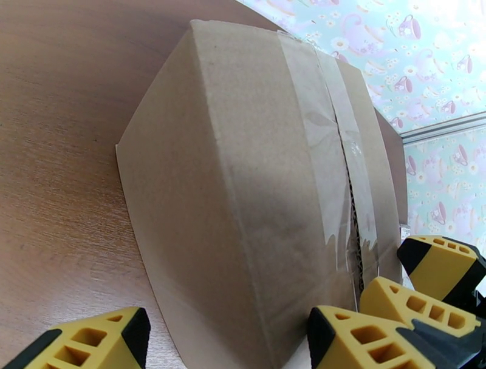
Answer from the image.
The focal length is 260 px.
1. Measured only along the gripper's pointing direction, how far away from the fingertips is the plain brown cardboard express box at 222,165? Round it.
Something like 2 cm.
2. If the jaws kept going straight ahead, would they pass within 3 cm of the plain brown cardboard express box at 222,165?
Nope.
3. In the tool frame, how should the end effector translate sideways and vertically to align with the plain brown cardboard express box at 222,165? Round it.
You'd move 1 cm to the left and 5 cm up.
